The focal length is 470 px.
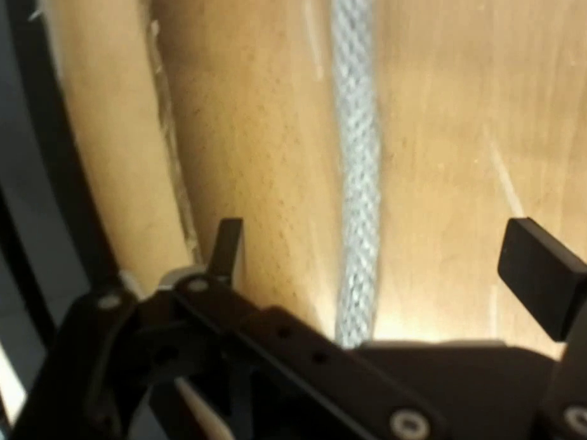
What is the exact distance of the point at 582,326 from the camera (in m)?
0.092

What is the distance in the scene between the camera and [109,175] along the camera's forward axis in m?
0.194

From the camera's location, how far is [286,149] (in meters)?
0.228

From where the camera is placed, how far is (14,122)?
0.586 ft

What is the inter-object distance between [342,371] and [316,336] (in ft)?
0.040

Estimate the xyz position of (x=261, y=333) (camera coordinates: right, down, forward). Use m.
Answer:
(-0.006, 0.021, 0.088)

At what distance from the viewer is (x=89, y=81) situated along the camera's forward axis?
186 millimetres

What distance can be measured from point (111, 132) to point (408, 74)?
0.417ft

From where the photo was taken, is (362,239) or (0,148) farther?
(362,239)

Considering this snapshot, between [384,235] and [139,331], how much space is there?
0.143 meters

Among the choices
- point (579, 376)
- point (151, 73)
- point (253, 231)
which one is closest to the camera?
point (579, 376)

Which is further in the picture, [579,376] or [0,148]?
[0,148]

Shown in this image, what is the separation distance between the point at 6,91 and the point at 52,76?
0.018 meters

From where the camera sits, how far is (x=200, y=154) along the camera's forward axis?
242 mm

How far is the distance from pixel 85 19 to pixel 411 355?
0.172 meters

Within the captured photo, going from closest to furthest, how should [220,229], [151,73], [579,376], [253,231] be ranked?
[579,376]
[220,229]
[151,73]
[253,231]

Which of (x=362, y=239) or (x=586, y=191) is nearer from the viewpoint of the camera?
(x=586, y=191)

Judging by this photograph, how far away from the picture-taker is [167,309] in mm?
111

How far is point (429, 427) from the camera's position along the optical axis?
2.65 inches

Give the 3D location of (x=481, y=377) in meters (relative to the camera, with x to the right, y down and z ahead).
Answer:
(0.035, 0.029, 0.086)

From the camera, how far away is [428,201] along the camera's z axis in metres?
0.213

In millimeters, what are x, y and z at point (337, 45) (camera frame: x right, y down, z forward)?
(20, -77, 206)
